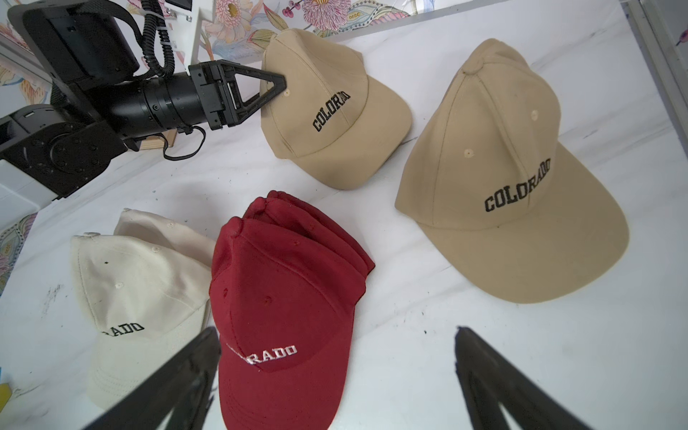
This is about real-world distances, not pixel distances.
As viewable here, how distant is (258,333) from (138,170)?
47.7 centimetres

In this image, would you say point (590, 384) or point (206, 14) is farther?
point (206, 14)

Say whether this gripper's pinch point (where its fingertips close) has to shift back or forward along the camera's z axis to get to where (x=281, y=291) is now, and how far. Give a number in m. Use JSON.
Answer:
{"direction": "forward", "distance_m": 0.114}

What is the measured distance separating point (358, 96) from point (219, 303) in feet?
0.99

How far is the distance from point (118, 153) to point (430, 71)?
41.5 cm

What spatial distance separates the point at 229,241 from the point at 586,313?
340 millimetres

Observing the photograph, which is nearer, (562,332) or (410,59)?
(562,332)

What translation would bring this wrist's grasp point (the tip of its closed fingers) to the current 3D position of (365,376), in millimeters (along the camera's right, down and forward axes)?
(33, 129, 176)

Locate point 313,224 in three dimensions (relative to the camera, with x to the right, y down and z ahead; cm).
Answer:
(-2.2, 1.6, 23.8)

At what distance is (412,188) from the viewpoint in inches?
11.48

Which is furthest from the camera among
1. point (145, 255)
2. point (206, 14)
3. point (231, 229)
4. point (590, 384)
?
point (145, 255)

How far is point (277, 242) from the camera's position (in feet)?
0.69

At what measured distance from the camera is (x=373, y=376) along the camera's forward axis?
26.9 cm

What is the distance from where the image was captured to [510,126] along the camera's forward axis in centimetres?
21.9

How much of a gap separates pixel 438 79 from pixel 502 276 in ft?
0.88

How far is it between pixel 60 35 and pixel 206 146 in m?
0.26

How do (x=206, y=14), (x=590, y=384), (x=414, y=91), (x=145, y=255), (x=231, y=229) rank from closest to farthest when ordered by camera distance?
(x=231, y=229), (x=590, y=384), (x=206, y=14), (x=145, y=255), (x=414, y=91)

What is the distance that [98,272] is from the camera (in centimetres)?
28.0

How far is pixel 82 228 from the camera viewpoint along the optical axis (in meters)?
0.49

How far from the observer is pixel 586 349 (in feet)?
0.74

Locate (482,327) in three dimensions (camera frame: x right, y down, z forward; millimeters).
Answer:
(154, 119, 253)

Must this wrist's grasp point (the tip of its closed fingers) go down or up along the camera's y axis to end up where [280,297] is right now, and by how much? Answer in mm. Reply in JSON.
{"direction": "down", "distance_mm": 23}

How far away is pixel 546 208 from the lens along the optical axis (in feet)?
0.82

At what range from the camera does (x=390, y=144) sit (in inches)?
12.82

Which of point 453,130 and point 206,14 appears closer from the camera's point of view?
point 453,130

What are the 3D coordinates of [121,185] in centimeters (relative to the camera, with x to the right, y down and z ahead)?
(-44.1, -4.0, 49.4)

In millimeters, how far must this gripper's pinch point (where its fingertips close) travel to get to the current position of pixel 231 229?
136
